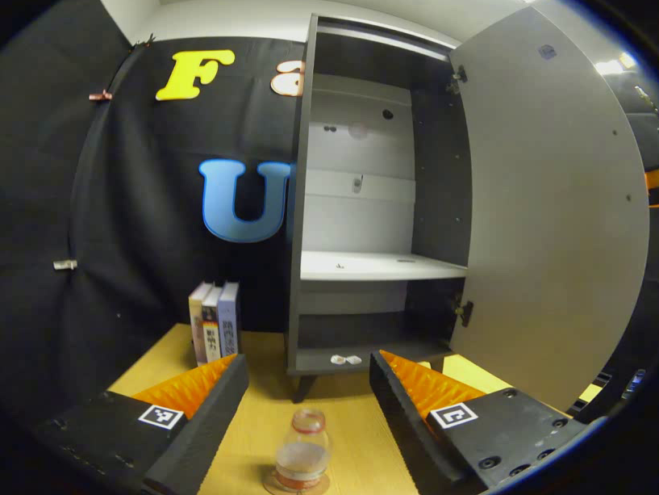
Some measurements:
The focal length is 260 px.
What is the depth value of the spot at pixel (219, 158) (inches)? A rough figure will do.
~30 in
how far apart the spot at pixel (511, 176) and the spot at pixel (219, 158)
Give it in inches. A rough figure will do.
~32 in
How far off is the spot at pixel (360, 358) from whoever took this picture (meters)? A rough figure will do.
~0.50 m
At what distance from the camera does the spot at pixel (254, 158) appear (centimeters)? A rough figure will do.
~79 cm
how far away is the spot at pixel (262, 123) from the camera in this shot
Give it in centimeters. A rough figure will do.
~78 cm
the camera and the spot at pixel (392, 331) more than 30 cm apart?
yes
